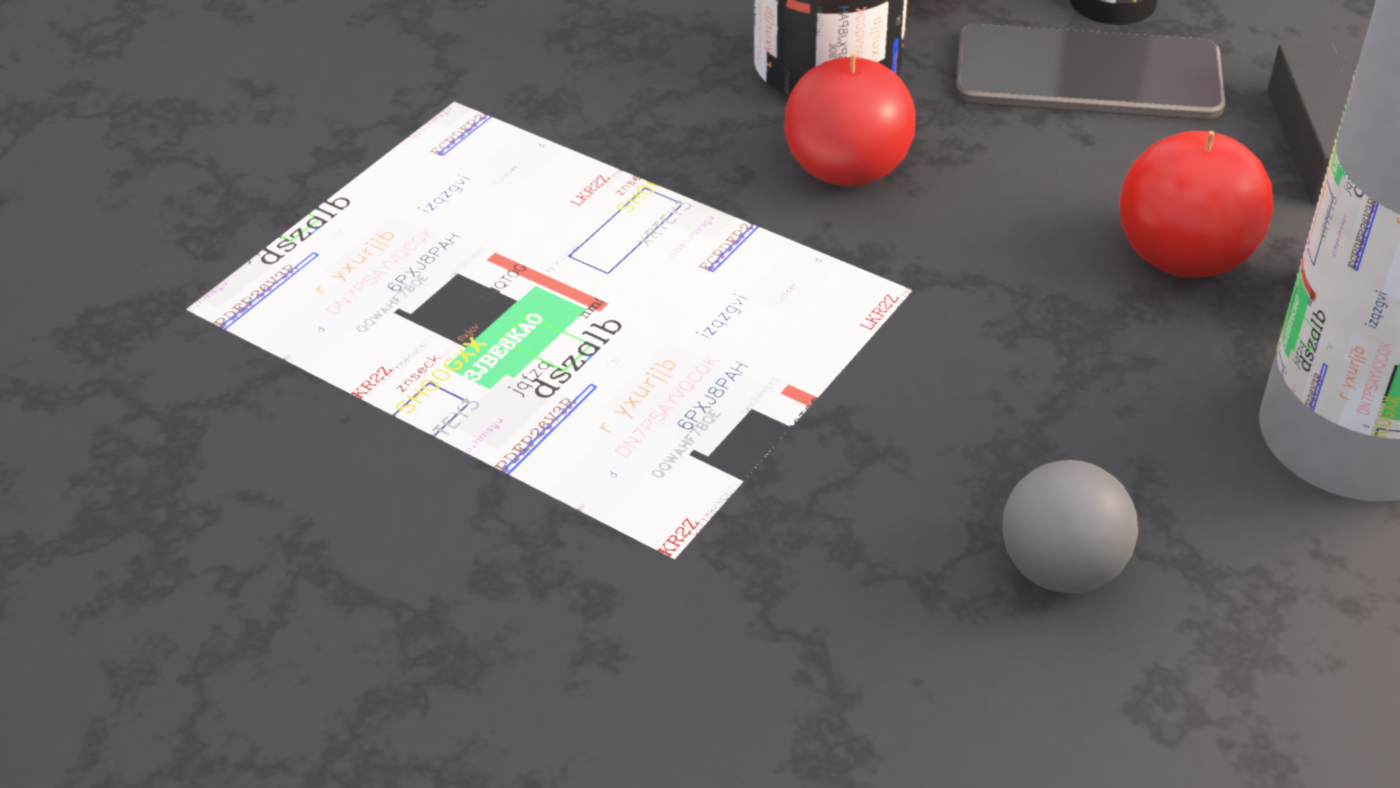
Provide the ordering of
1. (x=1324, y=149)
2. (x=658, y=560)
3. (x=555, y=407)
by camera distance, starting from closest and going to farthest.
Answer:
(x=658, y=560) → (x=555, y=407) → (x=1324, y=149)

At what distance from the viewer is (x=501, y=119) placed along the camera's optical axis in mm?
1022

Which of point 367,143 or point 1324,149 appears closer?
point 1324,149

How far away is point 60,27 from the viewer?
3.594ft

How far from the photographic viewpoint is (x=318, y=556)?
79.5 cm

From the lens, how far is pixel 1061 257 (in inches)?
36.60

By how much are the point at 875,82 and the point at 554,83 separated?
0.207m

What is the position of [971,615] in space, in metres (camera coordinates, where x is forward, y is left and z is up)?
(0.766, -0.114, -0.093)

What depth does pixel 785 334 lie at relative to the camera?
0.891 meters

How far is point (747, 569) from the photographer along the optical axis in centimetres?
78.6

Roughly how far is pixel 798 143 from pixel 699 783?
14.68 inches

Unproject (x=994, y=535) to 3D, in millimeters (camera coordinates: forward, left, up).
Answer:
(797, -129, -62)

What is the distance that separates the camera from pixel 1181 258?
34.83 inches

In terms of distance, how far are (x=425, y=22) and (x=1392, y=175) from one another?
0.600 meters

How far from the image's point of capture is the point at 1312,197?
3.127 feet

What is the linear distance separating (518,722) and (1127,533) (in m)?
0.259

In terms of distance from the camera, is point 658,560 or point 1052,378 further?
point 1052,378
